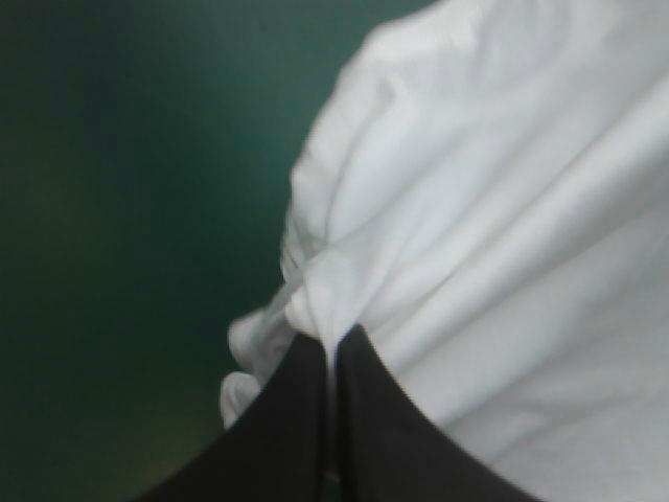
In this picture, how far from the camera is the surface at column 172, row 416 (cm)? 33.2 centimetres
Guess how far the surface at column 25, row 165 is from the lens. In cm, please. 36.5 centimetres
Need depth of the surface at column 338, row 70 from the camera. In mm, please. 356 millimetres
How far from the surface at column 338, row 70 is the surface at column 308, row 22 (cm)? 4.1 centimetres
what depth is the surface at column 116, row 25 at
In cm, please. 37.4 centimetres
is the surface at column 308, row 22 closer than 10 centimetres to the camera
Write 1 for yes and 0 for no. 0
